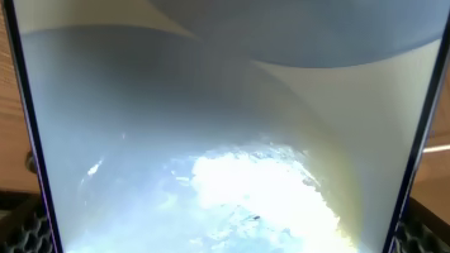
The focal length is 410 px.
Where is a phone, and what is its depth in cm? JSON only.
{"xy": [232, 48], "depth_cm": 6.9}
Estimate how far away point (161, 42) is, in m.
0.068
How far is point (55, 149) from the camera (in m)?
0.079
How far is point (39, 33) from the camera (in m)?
0.068
